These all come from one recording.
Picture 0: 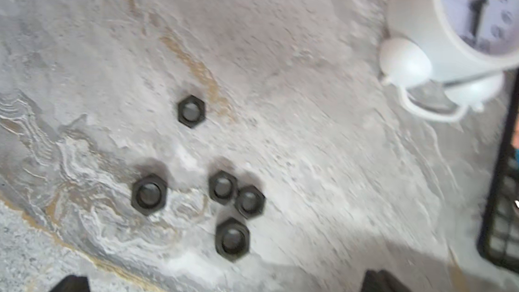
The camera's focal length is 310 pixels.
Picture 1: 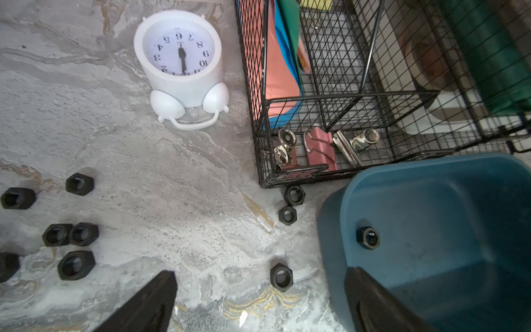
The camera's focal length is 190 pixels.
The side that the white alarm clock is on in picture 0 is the right.
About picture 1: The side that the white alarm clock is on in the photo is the left.
